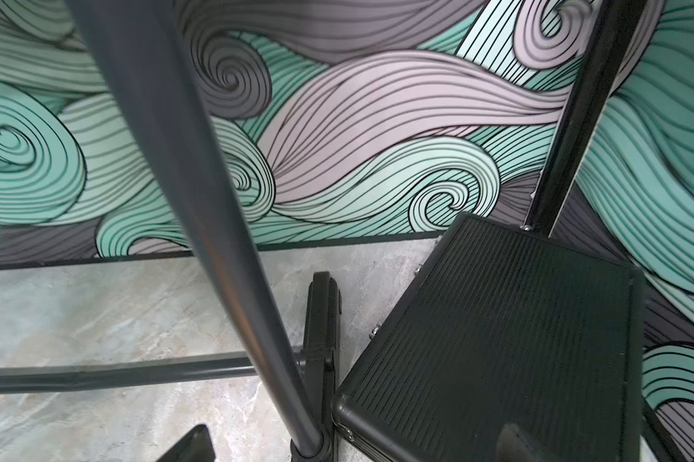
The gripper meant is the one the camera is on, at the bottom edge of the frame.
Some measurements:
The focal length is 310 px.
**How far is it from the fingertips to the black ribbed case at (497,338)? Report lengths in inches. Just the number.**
9.3

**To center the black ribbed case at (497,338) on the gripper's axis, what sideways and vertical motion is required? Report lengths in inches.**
5.3 right / 3.8 down

